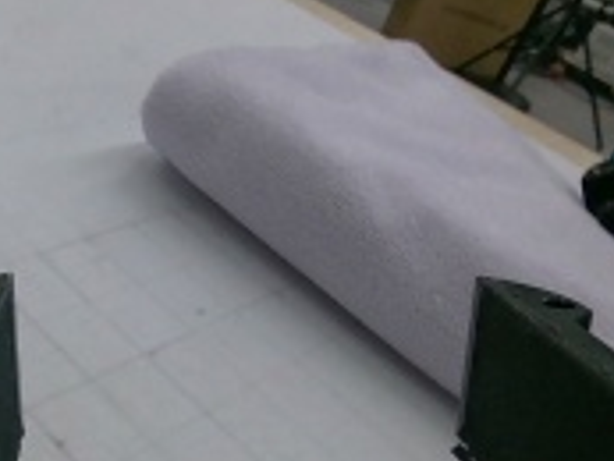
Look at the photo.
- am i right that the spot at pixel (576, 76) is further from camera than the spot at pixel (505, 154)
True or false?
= True.
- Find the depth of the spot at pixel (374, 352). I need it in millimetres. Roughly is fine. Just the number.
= 245
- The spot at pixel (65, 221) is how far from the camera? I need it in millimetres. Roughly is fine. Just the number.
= 238
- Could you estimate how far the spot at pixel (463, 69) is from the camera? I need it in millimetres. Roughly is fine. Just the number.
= 2917
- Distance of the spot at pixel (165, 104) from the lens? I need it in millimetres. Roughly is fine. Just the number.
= 264
